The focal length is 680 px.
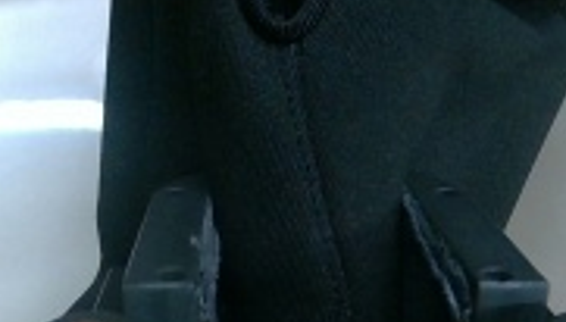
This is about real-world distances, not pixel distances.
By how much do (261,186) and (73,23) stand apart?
143 mm

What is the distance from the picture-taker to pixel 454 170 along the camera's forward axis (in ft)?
0.351

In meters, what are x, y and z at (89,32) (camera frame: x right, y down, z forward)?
(-0.060, -0.039, 0.214)

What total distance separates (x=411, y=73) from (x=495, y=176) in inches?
1.12

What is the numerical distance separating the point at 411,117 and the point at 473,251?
0.025m

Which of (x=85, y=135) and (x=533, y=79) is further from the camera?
(x=85, y=135)

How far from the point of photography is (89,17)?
0.216 metres

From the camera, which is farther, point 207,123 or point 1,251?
point 1,251

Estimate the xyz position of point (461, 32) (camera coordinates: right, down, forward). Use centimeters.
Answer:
(2.6, -1.9, 10.4)

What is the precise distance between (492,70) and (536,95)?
0.014 m

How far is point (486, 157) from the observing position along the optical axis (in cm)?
11.2

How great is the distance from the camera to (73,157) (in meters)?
0.201

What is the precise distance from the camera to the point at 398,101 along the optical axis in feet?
0.325

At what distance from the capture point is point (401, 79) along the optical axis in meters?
0.099

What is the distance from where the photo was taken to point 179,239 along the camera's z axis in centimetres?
8.7

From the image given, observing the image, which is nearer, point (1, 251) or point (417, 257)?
point (417, 257)

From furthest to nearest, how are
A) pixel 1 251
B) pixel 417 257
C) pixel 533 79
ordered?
pixel 1 251 → pixel 533 79 → pixel 417 257

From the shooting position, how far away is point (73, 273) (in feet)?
0.625

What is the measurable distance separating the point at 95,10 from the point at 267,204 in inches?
5.74

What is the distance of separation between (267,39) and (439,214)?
33mm

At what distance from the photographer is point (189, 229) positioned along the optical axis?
0.291 feet

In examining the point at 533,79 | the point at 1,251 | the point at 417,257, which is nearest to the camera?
the point at 417,257

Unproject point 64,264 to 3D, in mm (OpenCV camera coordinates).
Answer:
(-63, 30, 191)
